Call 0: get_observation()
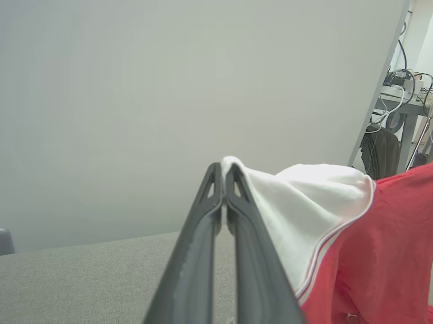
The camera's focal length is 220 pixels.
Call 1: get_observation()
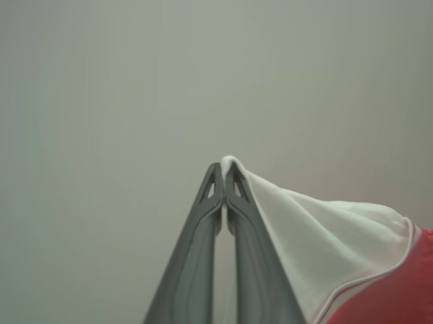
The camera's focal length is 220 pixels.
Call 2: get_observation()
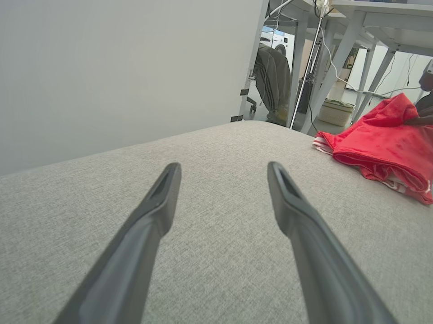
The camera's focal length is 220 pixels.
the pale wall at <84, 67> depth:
403 mm
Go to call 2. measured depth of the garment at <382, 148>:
339 mm
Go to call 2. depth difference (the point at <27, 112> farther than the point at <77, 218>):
202 mm
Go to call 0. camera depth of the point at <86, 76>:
518 mm
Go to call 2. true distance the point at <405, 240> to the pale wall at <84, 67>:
545 mm
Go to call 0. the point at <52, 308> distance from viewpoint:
324 mm
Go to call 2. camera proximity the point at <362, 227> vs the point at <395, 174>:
the point at <362, 227>
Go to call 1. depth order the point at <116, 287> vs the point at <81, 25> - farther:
the point at <116, 287>
